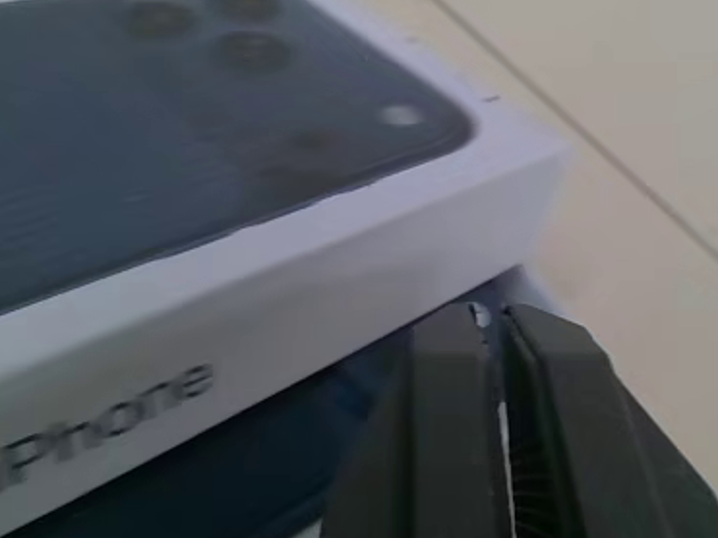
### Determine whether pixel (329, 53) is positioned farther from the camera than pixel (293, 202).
Yes.

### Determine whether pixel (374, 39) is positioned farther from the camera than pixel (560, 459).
Yes.

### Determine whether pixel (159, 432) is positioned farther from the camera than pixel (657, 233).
No.

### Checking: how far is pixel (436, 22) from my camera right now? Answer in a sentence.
Measured from the camera, pixel (436, 22) is 0.280 m away.

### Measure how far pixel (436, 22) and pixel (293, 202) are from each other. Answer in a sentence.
A straight line from pixel (436, 22) to pixel (293, 202) would be 0.180 m long.

